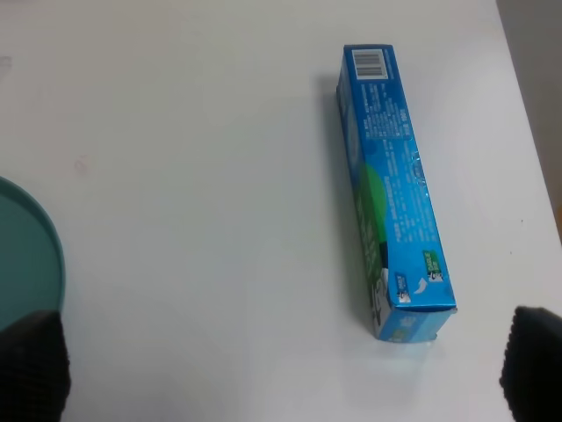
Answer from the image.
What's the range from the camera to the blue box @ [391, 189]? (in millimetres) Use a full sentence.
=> The camera depth at the blue box @ [391, 189] is 376 millimetres.
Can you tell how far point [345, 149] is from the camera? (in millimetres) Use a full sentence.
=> Seen from the camera, point [345, 149] lies at a depth of 464 millimetres.
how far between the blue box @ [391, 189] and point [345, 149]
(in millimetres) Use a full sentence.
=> The blue box @ [391, 189] and point [345, 149] sit about 98 millimetres from each other.
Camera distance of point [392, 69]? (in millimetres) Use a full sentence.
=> The image puts point [392, 69] at a depth of 437 millimetres.
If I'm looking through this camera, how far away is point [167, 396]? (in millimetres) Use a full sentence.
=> In this image, the depth of point [167, 396] is roughly 346 millimetres.
